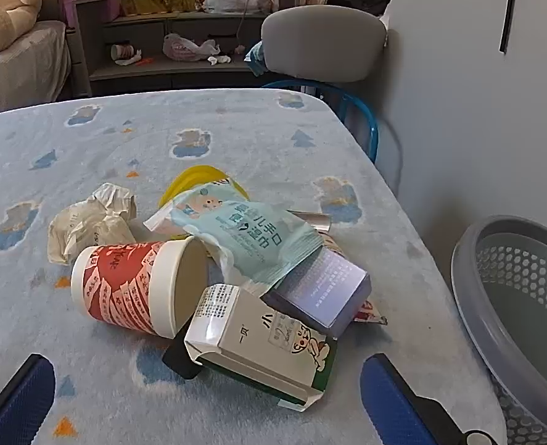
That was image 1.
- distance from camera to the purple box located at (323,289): 23 centimetres.
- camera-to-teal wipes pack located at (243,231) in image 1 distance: 23 centimetres.
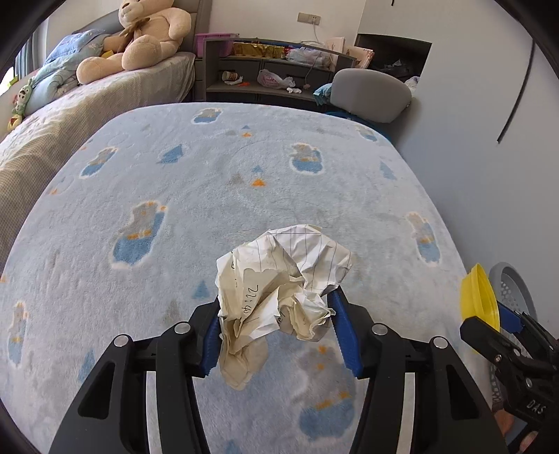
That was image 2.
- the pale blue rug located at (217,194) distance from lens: 23 centimetres.
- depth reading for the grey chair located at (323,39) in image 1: 93 centimetres.
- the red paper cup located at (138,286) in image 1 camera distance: 21 centimetres.
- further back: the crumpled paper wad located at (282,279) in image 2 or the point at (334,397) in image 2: The point at (334,397) in image 2.
